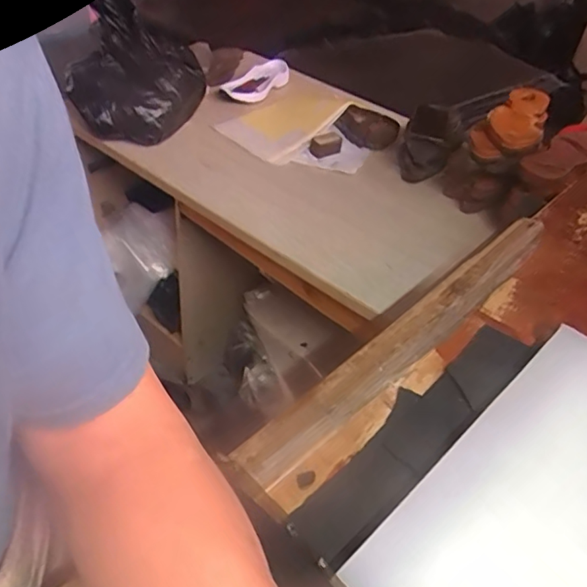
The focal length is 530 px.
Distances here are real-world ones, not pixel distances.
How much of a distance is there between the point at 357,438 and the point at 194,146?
2.986 ft

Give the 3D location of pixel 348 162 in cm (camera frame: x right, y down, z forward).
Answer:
(12.1, -29.0, 118.1)

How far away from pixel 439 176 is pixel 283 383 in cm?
59.6

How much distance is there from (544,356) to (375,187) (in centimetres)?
69.1

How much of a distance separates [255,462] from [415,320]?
0.714 ft

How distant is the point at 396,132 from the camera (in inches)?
49.35

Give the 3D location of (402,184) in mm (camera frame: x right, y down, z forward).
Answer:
(235, -235, 1156)

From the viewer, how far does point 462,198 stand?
1088mm

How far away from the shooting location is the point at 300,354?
1.345 metres

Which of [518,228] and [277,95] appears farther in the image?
[277,95]

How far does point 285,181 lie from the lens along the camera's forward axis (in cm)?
112.5

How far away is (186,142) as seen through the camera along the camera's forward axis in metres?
1.194

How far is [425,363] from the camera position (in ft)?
1.733

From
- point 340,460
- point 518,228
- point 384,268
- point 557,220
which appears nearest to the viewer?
point 340,460

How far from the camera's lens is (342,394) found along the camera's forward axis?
0.458 meters

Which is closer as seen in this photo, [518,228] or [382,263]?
[518,228]

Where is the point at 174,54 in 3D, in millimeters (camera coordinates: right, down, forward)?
(-255, -512, 1146)

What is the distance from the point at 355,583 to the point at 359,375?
17.5 centimetres

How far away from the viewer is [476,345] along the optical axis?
1.787ft

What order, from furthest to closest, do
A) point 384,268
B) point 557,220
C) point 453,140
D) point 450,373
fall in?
point 453,140, point 384,268, point 557,220, point 450,373

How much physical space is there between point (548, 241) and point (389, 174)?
0.537 metres

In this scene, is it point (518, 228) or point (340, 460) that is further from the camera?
point (518, 228)

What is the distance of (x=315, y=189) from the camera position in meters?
1.111
